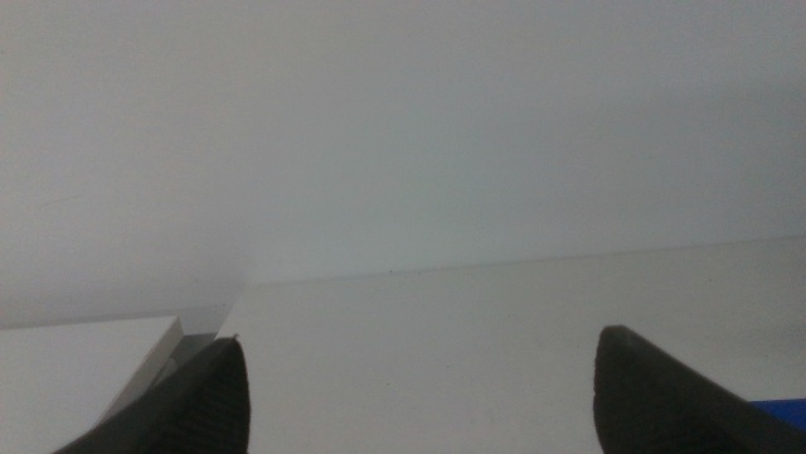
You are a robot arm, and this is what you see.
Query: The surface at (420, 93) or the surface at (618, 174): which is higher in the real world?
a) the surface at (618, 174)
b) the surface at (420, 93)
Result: b)
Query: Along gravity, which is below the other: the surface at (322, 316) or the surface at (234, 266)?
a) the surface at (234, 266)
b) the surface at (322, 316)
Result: b)
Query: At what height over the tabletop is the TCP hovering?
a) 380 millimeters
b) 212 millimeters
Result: b)
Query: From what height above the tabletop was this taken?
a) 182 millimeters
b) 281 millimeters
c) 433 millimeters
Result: b)
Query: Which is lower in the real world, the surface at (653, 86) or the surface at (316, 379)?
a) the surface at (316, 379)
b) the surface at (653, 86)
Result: a)
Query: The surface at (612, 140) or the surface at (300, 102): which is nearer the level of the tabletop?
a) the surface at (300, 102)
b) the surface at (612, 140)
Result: b)
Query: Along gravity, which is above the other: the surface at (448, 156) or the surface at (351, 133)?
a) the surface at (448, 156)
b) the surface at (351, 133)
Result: b)
